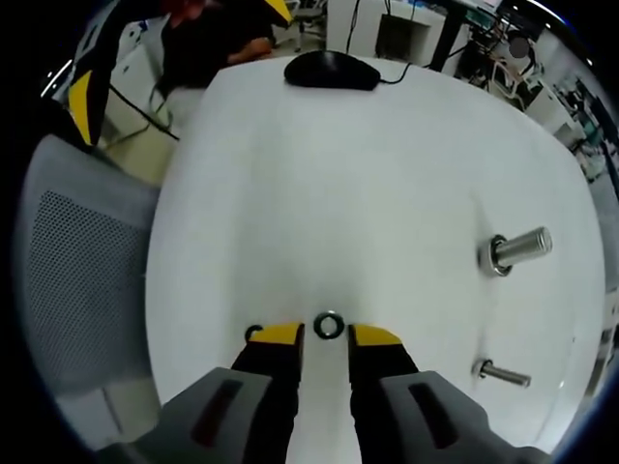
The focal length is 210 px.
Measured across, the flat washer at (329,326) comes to 19 millimetres.
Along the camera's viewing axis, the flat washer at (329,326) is 121 millimetres out.
